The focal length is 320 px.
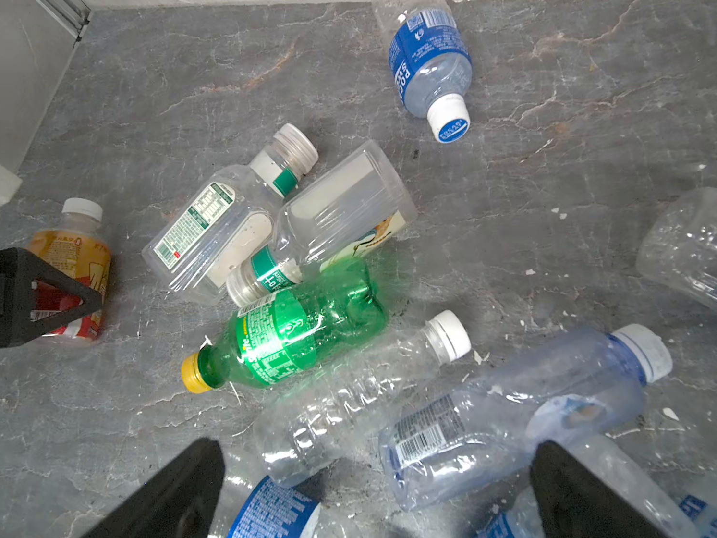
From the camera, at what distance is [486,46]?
0.310 meters

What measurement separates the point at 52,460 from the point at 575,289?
1.582 ft

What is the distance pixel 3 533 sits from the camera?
31.1 cm

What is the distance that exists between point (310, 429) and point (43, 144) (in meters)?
0.504

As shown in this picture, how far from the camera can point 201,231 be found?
26.5 cm

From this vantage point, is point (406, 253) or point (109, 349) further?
point (109, 349)

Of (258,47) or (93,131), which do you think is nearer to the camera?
(258,47)

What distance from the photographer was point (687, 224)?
182 mm

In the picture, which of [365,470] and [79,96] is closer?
[365,470]

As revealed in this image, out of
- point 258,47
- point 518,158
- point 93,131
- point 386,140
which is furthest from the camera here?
point 93,131

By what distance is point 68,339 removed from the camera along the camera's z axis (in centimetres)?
34.9

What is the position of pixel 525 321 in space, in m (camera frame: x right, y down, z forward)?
(0.129, 0.038, 0.241)

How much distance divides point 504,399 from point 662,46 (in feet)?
1.048

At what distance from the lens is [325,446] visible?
0.677ft

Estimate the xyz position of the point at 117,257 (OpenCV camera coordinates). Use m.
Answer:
(-0.255, -0.012, 0.361)

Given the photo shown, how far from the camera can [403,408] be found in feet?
0.814

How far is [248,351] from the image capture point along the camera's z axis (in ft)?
0.752

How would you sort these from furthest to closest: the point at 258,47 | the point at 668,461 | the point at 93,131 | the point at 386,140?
the point at 93,131
the point at 258,47
the point at 386,140
the point at 668,461

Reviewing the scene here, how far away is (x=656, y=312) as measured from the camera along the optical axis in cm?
22.0

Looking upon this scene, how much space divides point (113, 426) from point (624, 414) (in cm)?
40.4

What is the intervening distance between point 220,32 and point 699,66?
0.493 m

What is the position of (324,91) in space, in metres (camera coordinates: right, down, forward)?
(-0.035, -0.177, 0.347)

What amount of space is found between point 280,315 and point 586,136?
0.935 ft
